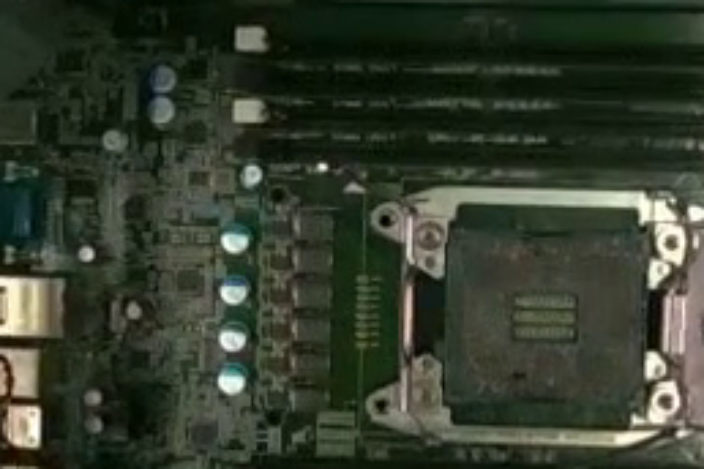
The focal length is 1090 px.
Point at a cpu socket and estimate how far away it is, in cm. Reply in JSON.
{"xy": [560, 309], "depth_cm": 31.9}
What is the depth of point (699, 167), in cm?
31.7
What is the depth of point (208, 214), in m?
0.325
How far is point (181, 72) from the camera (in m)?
0.324
